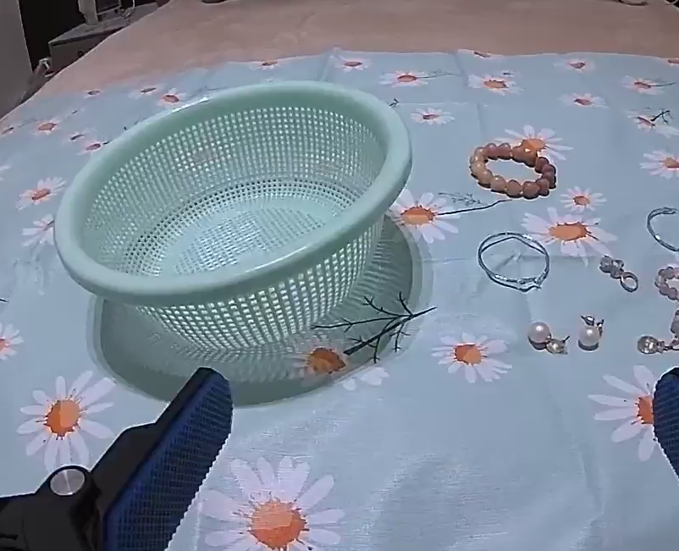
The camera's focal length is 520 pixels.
the point at (666, 424) distance to camera: 9.3 cm
the nightstand located at (90, 31) or the daisy-print cloth located at (441, 521) in front: the daisy-print cloth
range to the point at (265, 257): 21.0 cm
the point at (384, 437) distance to camera: 22.5 cm
the point at (648, 530) camera distance: 16.8 cm
